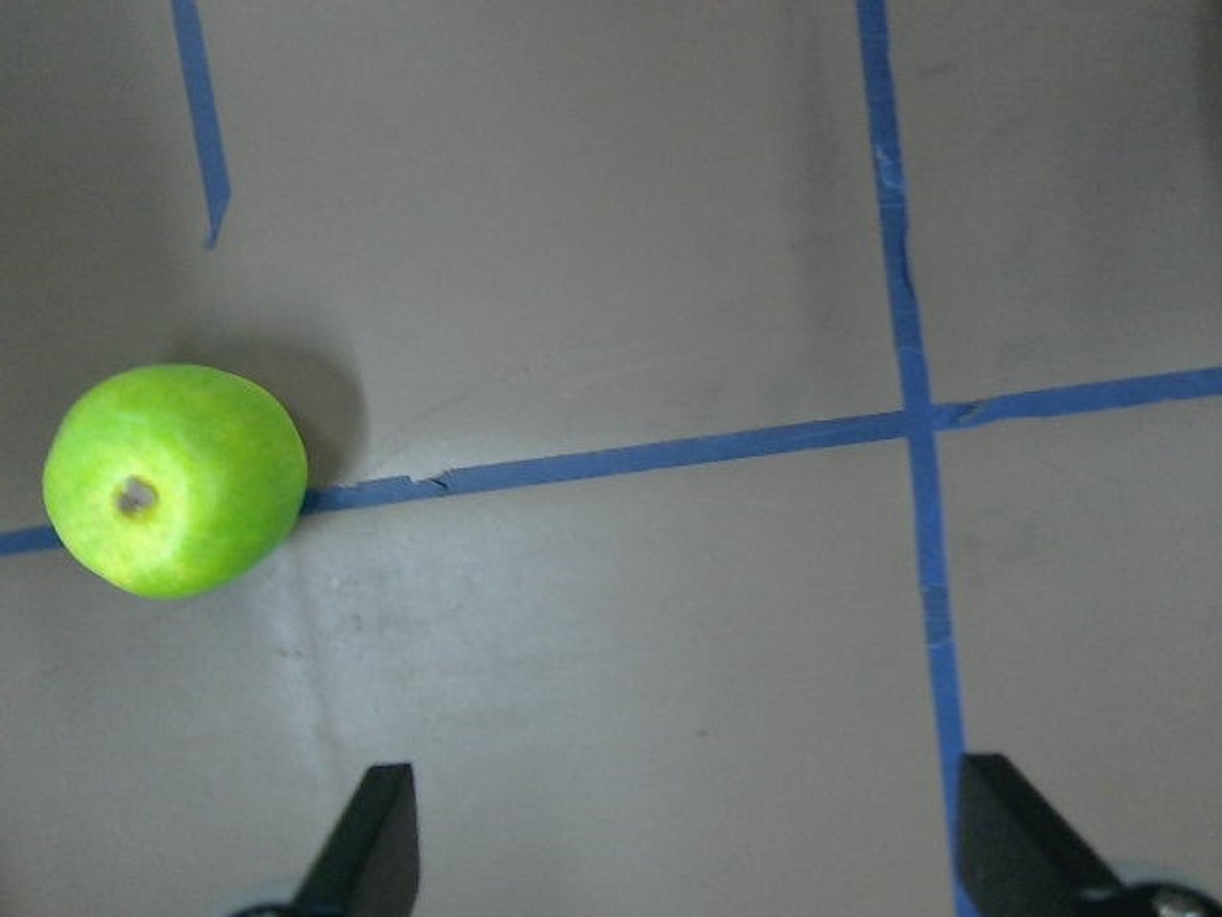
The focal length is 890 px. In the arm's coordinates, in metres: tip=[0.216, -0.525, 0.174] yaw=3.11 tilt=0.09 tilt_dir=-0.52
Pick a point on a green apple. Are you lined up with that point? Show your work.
Green apple: pixel (176, 463)
Where the gripper would land: (684, 578)
Offset right in the image ≈ -0.159 m
Offset up in the image ≈ 0.050 m
Image right, in the arm's axes = (cos(yaw), sin(yaw)) = (cos(3.11), sin(3.11)) = (-1.000, 0.032)
Image up, in the arm's axes = (-sin(yaw), cos(yaw)) = (-0.032, -1.000)
Move = offset right × image right + offset up × image up = -0.159 × (-1.000, 0.032) + 0.050 × (-0.032, -1.000) = (0.157, -0.055) m
Goal = tip + move = (0.216, -0.525) + (0.157, -0.055) = (0.373, -0.580) m
Distance to move = √(0.157² + (-0.055)²) = 0.166 m
Lined up (within 0.02 m)? 0.166 ≥ 0.02, so no
